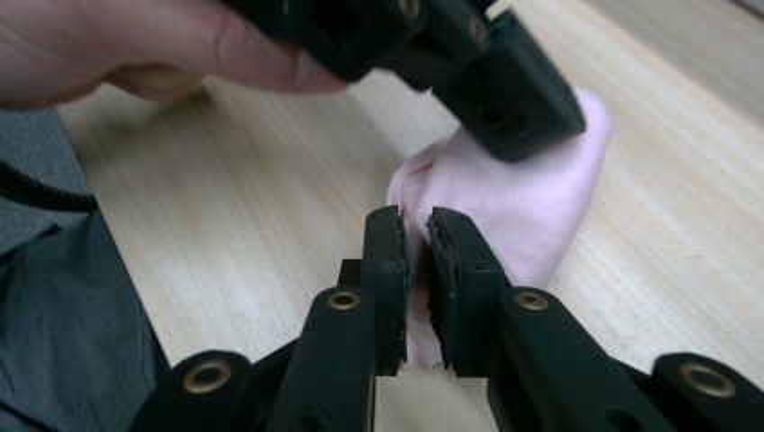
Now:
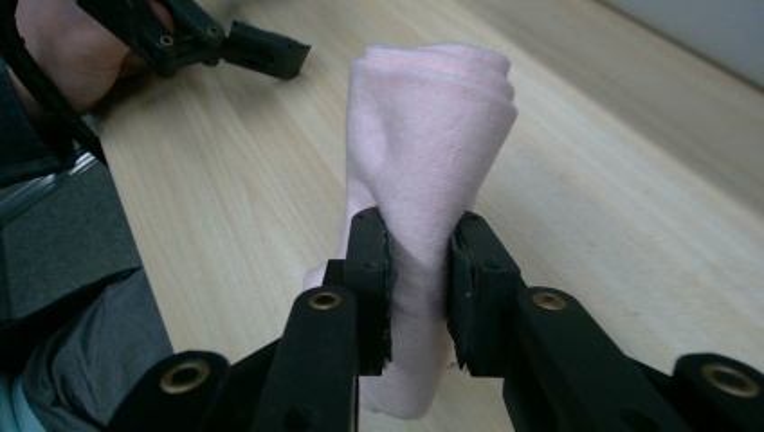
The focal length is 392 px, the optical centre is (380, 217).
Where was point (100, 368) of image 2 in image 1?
[17, 341]
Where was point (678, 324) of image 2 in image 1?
[743, 268]
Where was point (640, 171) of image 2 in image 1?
[693, 115]
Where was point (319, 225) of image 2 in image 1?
[338, 159]
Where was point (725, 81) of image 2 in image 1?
out of view
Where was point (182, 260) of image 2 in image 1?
[155, 196]
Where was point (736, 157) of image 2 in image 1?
out of view
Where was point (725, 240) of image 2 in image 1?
out of view
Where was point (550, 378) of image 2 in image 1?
on the gripper
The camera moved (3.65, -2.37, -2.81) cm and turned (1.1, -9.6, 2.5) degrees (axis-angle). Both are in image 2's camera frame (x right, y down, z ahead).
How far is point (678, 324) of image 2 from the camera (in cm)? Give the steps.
In image 1: (743, 268)
Lens distortion: small
Corrected for the turn = (743, 268) rotated by (-1.1, 9.6, -2.5) degrees = (893, 266)
Disparity in x = 893 - 678 = 215 px
Pixels from centre = 893 - 380 = 513 px
Depth = (focal length × move right - pixels from centre × move ahead) / disparity = (392 × 3.65 - 513 × (-2.81)) / 215 = (1430.8 - (-1441.53)) / 215 = 2872.33 / 215 = 13.4 cm
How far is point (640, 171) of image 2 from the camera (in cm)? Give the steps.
In image 1: (693, 115)
Lens distortion: small
Corrected for the turn = (693, 115) rotated by (-1.1, 9.6, -2.5) degrees = (810, 89)
Disparity in x = 810 - 640 = 170 px
Pixels from centre = 810 - 380 = 430 px
Depth = (focal length × move right - pixels from centre × move ahead) / disparity = (392 × 3.65 - 430 × (-2.81)) / 170 = (1430.8 - (-1208.3)) / 170 = 2639.1 / 170 = 15.5 cm
